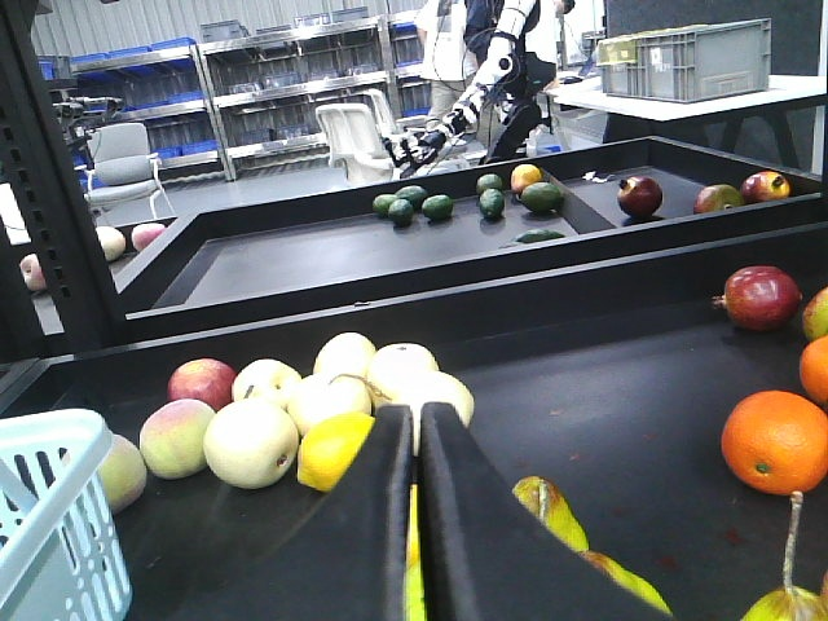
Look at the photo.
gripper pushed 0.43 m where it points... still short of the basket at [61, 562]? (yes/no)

No.

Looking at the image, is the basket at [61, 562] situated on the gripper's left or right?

Left, as far as I can tell.

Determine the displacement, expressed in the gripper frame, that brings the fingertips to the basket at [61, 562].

Move the gripper 0.218 m left, 0.235 m down and 0.221 m forward.

